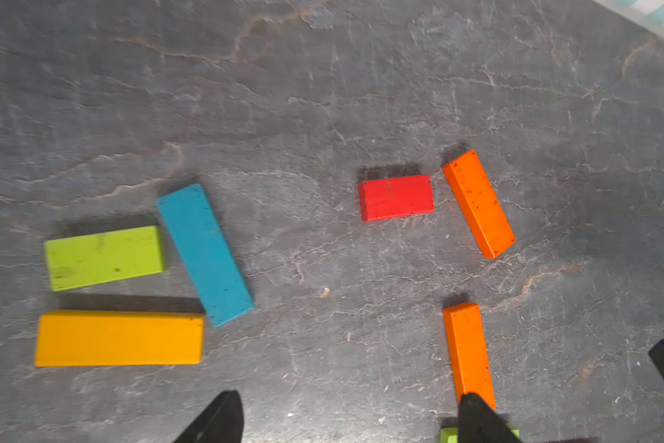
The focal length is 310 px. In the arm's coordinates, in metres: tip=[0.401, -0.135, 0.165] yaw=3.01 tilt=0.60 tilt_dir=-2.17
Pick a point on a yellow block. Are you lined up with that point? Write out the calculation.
Yellow block: pixel (83, 339)
Going straight down, the gripper lands at: (288, 318)
Error right in the picture ~ -0.126 m
Error up in the picture ~ -0.003 m
Picture right, in the arm's axes = (cos(yaw), sin(yaw)) = (cos(3.01), sin(3.01)) = (-0.991, 0.131)
Picture up, in the arm's axes = (-sin(yaw), cos(yaw)) = (-0.131, -0.991)
Move = error right * picture right + error up * picture up = -0.126 * (-0.991, 0.131) + (-0.003) * (-0.131, -0.991) = (0.125, -0.014) m
Goal = tip + move = (0.401, -0.135) + (0.125, -0.014) = (0.526, -0.149) m
Length of the move = sqrt(0.125**2 + (-0.014)**2) = 0.126 m
Lined up (within 0.02 m)? 0.126 >= 0.02, so no
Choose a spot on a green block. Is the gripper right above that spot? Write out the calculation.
Green block: pixel (99, 258)
Going straight down, the gripper lands at: (288, 318)
Error right in the picture ~ -0.119 m
Error up in the picture ~ 0.044 m
Picture right, in the arm's axes = (cos(yaw), sin(yaw)) = (cos(3.01), sin(3.01)) = (-0.991, 0.131)
Picture up, in the arm's axes = (-sin(yaw), cos(yaw)) = (-0.131, -0.991)
Move = error right * picture right + error up * picture up = -0.119 * (-0.991, 0.131) + 0.044 * (-0.131, -0.991) = (0.112, -0.059) m
Goal = tip + move = (0.401, -0.135) + (0.112, -0.059) = (0.513, -0.194) m
Length of the move = sqrt(0.112**2 + (-0.059)**2) = 0.127 m
Lined up (within 0.02 m)? 0.127 >= 0.02, so no
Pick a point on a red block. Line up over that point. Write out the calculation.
Red block: pixel (399, 196)
Going straight down, the gripper lands at: (288, 318)
Error right in the picture ~ 0.087 m
Error up in the picture ~ 0.089 m
Picture right, in the arm's axes = (cos(yaw), sin(yaw)) = (cos(3.01), sin(3.01)) = (-0.991, 0.131)
Picture up, in the arm's axes = (-sin(yaw), cos(yaw)) = (-0.131, -0.991)
Move = error right * picture right + error up * picture up = 0.087 * (-0.991, 0.131) + 0.089 * (-0.131, -0.991) = (-0.098, -0.077) m
Goal = tip + move = (0.401, -0.135) + (-0.098, -0.077) = (0.303, -0.212) m
Length of the move = sqrt((-0.098)**2 + (-0.077)**2) = 0.125 m
Lined up already (within 0.02 m)? 0.125 >= 0.02, so no
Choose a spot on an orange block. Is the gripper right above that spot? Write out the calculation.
Orange block: pixel (464, 171)
Going straight down, the gripper lands at: (288, 318)
Error right in the picture ~ 0.149 m
Error up in the picture ~ 0.112 m
Picture right, in the arm's axes = (cos(yaw), sin(yaw)) = (cos(3.01), sin(3.01)) = (-0.991, 0.131)
Picture up, in the arm's axes = (-sin(yaw), cos(yaw)) = (-0.131, -0.991)
Move = error right * picture right + error up * picture up = 0.149 * (-0.991, 0.131) + 0.112 * (-0.131, -0.991) = (-0.162, -0.091) m
Goal = tip + move = (0.401, -0.135) + (-0.162, -0.091) = (0.239, -0.226) m
Length of the move = sqrt((-0.162)**2 + (-0.091)**2) = 0.186 m
Lined up (within 0.02 m)? 0.186 >= 0.02, so no
